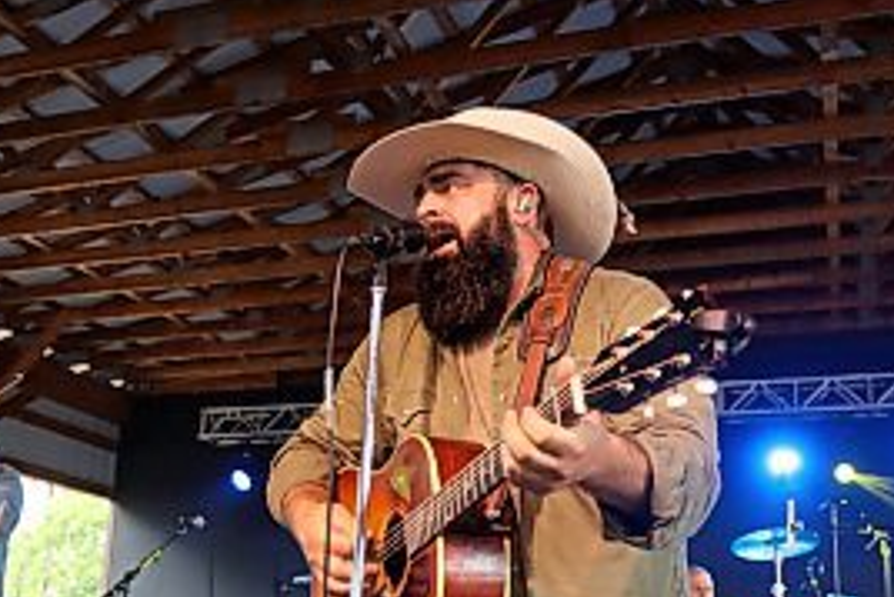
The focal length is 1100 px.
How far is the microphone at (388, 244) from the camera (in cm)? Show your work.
Edge pixels: (356, 245), (430, 238)
Physical size across the line of sight ~ 15.2 cm
Size in the image = sqrt((430 - 356)**2 + (245 - 238)**2) = 74 px
Distance = focal length * physical size / size in the image = 1100 * 15.2 / 74 = 225.9 cm
